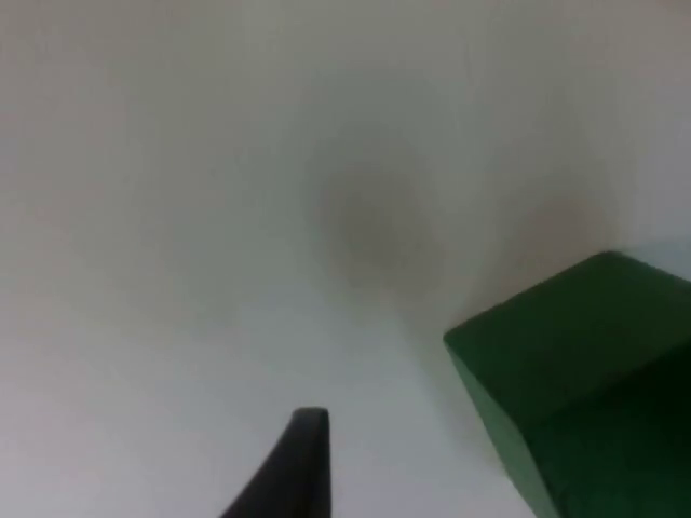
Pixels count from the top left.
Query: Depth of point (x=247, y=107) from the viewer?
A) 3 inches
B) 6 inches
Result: B
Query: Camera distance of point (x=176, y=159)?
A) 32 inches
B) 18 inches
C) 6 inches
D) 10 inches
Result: C
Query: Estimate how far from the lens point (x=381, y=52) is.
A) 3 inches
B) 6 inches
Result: B
